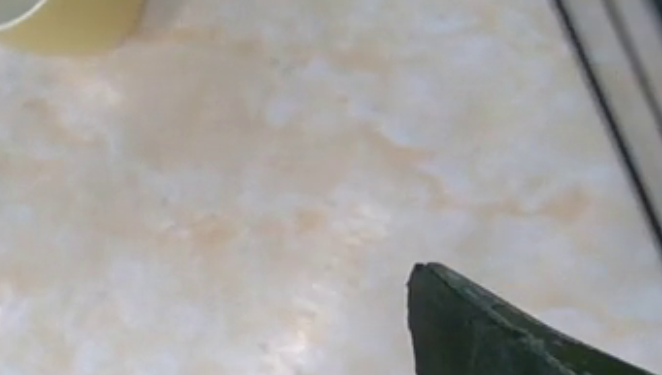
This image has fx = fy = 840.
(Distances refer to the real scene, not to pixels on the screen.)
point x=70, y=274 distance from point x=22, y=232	4 centimeters.
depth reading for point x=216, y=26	41 centimeters.
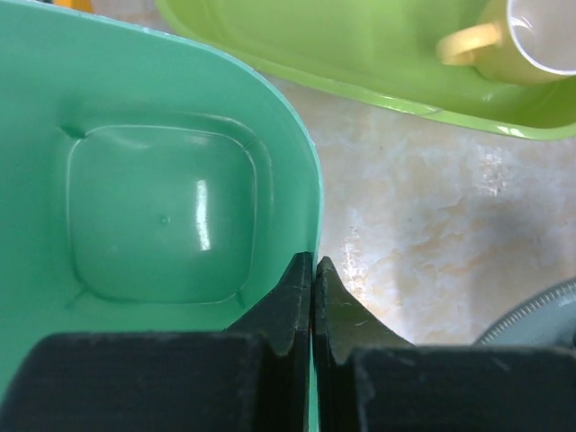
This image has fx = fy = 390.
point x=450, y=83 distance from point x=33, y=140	31 centimeters.
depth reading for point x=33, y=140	21 centimeters.
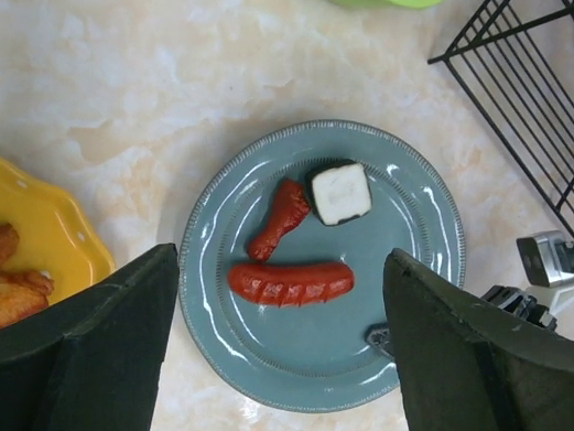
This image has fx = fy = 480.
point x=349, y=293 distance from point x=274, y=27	22 centimeters.
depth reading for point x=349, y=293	38 centimeters.
